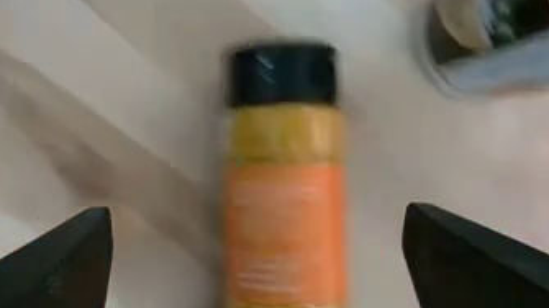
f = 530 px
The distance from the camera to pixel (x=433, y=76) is 9 inches.
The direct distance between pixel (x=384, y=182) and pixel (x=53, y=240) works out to 7 inches.
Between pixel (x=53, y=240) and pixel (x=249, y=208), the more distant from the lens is pixel (x=249, y=208).
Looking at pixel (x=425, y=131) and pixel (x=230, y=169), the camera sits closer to pixel (x=230, y=169).
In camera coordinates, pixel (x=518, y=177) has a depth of 10 inches.
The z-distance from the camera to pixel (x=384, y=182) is 9 inches.
